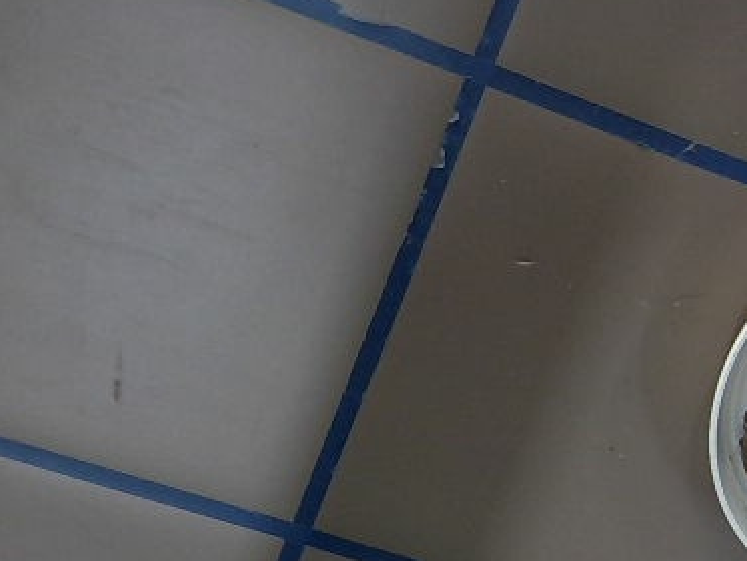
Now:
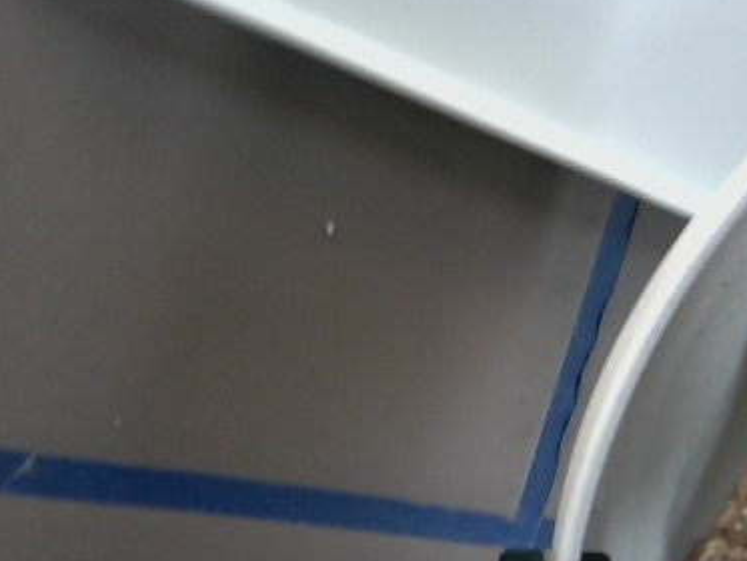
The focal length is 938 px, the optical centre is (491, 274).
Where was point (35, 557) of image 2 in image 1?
[683, 199]
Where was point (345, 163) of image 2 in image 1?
out of view
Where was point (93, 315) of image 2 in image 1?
[737, 71]
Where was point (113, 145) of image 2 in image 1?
out of view
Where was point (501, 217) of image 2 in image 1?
out of view
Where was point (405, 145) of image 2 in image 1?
out of view
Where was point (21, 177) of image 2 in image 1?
out of view
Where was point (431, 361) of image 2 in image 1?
out of view
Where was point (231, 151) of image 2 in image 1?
out of view
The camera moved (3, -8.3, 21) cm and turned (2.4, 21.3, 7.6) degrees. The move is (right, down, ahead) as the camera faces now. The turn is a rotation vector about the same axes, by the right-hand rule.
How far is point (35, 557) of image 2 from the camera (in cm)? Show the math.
In image 1: (683, 199)
Lens distortion: small
Without the rotation = (683, 199) rotated by (-2.4, -21.3, -7.6) degrees = (322, 238)
Shift in y = 238 - 557 = -319 px
Pixels from centre = 238 - 274 = -36 px
Depth = (focal length · move down - pixels from centre · move ahead) / shift = (938 · (-8.3) - (-36) · 21) / (-319) = (-7785.4 - (-756)) / (-319) = -7029.4 / (-319) = 22.0 cm
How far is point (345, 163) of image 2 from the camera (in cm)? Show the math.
In image 1: out of view, so can't triangulate
Depth by eye ≈ 22.5 cm
